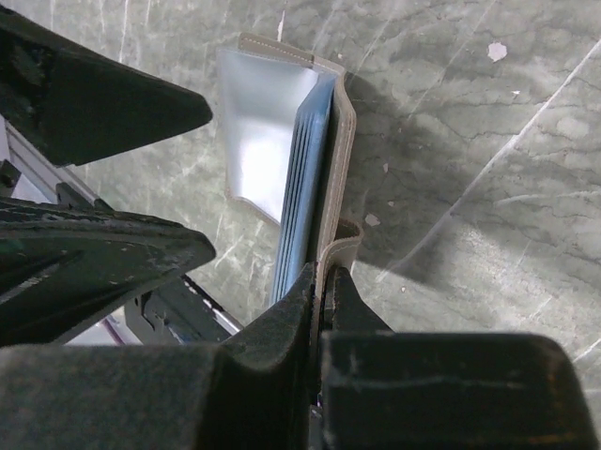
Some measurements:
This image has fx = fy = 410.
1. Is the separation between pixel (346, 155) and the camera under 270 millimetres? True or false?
true
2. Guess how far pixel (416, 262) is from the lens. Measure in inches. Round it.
8 inches
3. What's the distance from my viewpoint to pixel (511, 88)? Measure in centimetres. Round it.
14 centimetres
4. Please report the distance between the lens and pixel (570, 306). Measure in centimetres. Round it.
15 centimetres
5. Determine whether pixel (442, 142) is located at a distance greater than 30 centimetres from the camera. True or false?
false
